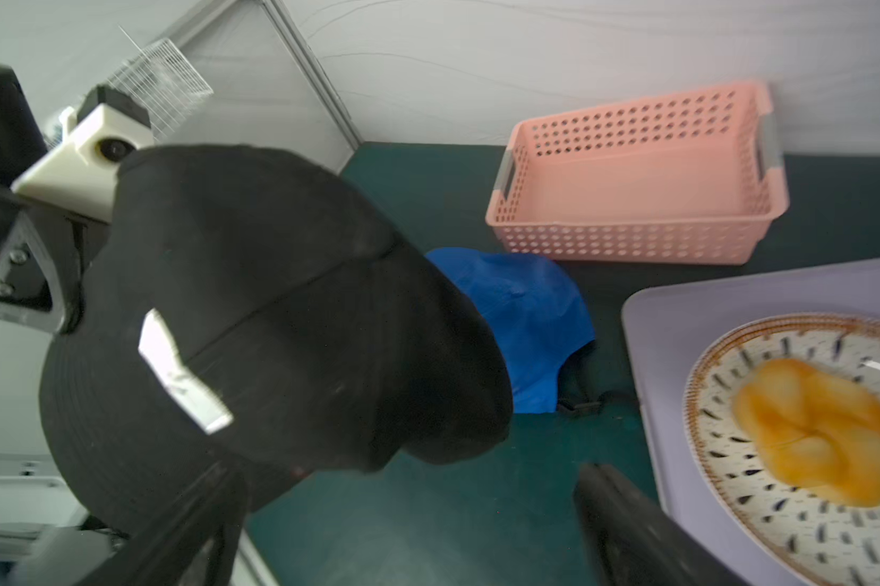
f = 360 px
Side offset from my fingertips to the blue cap at (x=516, y=312)? 5 in to the right
I need to point straight at the patterned plate at (x=792, y=510). How much left/right, how much up/down? 12 in to the right, 7 in down
Would the gripper still be short of the patterned plate at (x=792, y=510) after advancing 2.2 in in the direction it points? Reply YES or NO. YES
Tell me the along-axis distance from the gripper's tips to the blue cap at (x=516, y=312). About 11 in
